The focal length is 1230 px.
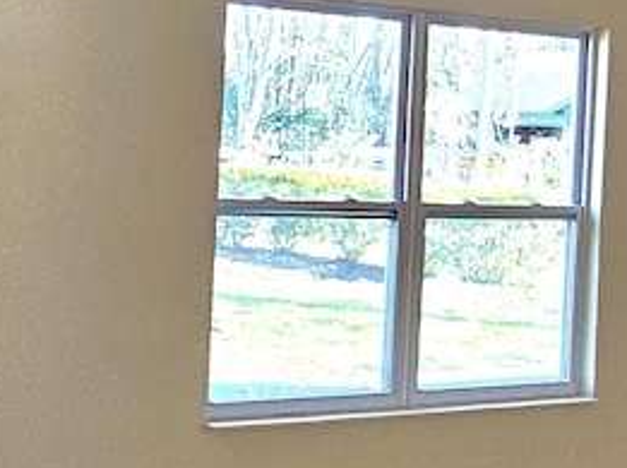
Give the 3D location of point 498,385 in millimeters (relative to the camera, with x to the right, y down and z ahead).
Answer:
(691, 569, 4890)

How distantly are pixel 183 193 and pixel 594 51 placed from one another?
1919mm

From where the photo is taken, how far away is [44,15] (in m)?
3.64

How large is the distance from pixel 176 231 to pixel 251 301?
1.45 ft

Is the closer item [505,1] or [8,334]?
[8,334]

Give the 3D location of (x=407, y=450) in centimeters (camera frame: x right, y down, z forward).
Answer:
(32, 77, 457)

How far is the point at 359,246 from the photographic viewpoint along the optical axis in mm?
4503

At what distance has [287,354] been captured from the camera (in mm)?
4363

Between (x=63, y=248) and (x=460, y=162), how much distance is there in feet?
5.44

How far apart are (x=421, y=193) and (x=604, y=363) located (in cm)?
111

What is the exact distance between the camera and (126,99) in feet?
12.5

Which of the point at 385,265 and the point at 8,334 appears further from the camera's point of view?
the point at 385,265

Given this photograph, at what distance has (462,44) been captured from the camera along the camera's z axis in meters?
4.65

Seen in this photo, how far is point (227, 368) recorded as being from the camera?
4219 mm

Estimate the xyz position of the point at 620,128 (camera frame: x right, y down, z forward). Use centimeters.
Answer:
(120, -42, 503)

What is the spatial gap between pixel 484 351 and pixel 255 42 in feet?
5.11

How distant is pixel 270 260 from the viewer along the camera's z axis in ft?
14.1

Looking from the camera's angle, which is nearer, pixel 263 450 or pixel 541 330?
pixel 263 450

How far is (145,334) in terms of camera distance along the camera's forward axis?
3929 millimetres

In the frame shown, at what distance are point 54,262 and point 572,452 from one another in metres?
2.33

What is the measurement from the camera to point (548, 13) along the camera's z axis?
15.7ft
